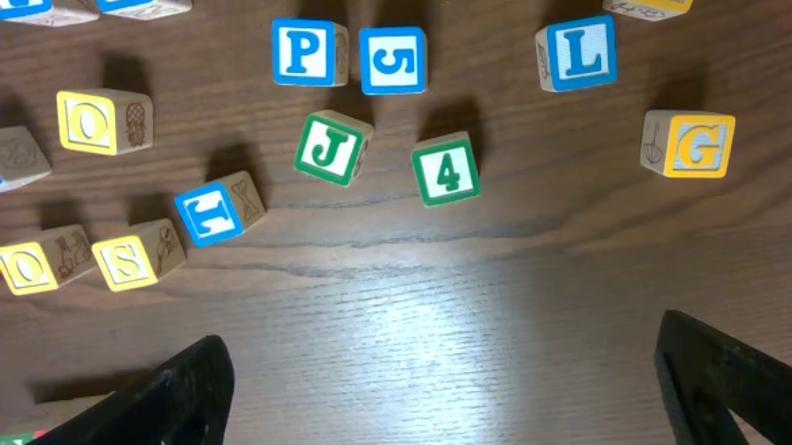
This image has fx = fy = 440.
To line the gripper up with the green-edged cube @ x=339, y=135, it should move 46mm to the left and 9mm up.
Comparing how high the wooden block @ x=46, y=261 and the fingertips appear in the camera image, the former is higher.
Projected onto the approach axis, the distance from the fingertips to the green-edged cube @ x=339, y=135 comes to 139mm.
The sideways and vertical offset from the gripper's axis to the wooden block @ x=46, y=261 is 218mm to the left and 64mm down.
